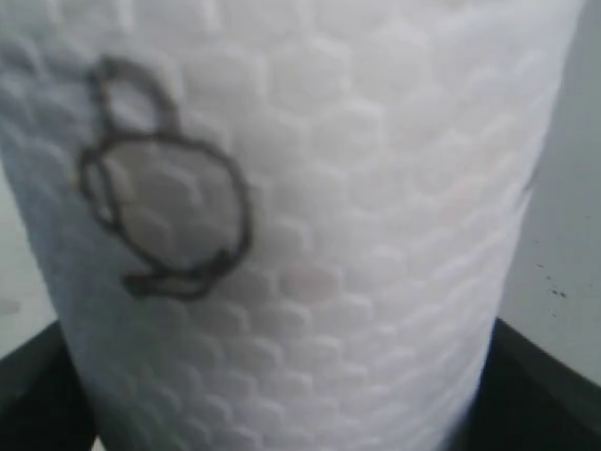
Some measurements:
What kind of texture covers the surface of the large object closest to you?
A raised honeycomb-like pattern

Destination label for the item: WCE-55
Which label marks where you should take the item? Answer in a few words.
WCE-55

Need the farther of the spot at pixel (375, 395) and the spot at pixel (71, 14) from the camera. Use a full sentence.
When the spot at pixel (375, 395) and the spot at pixel (71, 14) are compared by camera distance, the farther is the spot at pixel (375, 395).

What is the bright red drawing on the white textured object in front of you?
The drawing on the white object is dark, not bright red.

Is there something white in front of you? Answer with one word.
Yes

